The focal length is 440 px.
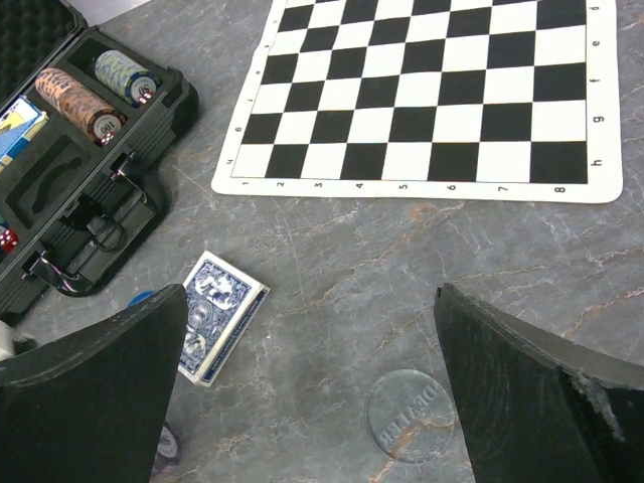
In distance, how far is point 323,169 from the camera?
38.3 centimetres

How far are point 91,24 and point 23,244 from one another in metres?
0.390

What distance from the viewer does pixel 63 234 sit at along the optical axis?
41.2 cm

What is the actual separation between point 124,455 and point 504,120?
34.4 cm

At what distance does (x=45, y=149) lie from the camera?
17.58 inches

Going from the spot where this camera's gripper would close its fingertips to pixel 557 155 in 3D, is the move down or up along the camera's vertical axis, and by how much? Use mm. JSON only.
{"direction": "up", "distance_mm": 80}

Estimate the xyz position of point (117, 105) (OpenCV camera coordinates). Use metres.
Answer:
(-0.207, -0.138, 0.434)

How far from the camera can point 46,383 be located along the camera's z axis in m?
0.070

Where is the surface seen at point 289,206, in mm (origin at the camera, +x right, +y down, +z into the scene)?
(-29, -30, 381)

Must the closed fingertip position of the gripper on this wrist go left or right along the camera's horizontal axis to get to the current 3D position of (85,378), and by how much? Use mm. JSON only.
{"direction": "left", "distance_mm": 41}

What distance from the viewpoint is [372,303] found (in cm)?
32.2

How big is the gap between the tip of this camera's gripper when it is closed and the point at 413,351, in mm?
174

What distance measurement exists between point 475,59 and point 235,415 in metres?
0.352

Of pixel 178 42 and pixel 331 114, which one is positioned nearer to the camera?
pixel 331 114

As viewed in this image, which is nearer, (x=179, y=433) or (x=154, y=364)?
(x=154, y=364)

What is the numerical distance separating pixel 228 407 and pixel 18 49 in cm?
50.9

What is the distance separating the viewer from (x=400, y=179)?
0.354m

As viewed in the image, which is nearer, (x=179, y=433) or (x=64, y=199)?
(x=179, y=433)

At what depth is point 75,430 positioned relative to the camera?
0.257ft

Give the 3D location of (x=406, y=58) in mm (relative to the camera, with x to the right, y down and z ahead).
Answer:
(78, -169, 403)

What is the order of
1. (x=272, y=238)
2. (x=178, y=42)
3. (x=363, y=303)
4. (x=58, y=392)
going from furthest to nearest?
(x=178, y=42), (x=272, y=238), (x=363, y=303), (x=58, y=392)

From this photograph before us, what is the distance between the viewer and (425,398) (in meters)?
0.279

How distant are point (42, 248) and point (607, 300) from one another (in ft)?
1.493

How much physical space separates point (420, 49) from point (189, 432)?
382 mm

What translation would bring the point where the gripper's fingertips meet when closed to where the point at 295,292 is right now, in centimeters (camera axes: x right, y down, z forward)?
(-1.7, 2.3, 19.7)

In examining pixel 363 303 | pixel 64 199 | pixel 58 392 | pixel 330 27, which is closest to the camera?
pixel 58 392

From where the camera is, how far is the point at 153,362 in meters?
0.115
